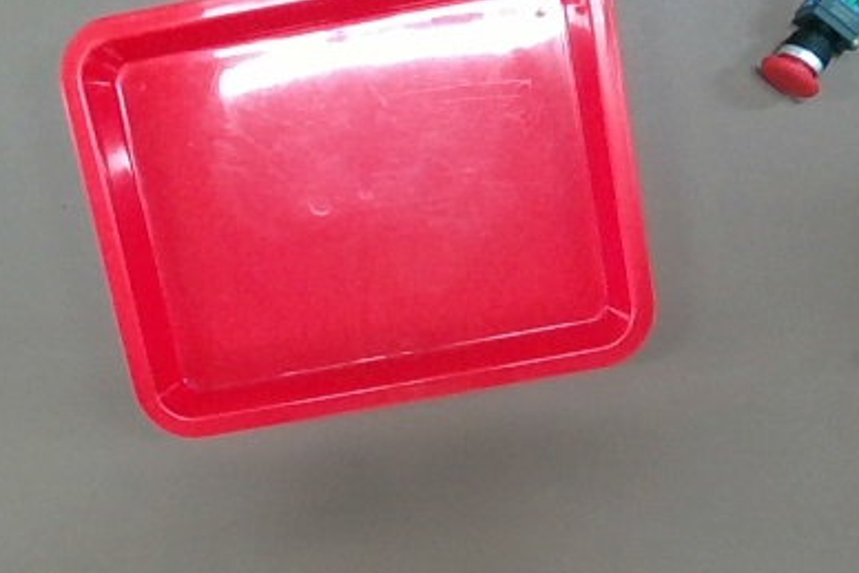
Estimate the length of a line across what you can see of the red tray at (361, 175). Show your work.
Physical size: about 32.8 cm
Edges: (98, 235), (630, 140)
Apparent size = sqrt((630 - 98)^2 + (235 - 140)^2) = 540 px
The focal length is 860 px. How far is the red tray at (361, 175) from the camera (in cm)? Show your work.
Distance from the camera = focal length * physical size / apparent size = 860 * 32.8 / 540 = 52.2 cm
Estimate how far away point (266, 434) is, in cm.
57.4
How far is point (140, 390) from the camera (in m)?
0.541
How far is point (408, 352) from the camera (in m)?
0.563
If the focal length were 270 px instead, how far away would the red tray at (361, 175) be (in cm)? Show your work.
Distance from the camera = focal length * physical size / apparent size = 270 * 32.8 / 540 = 16.4 cm
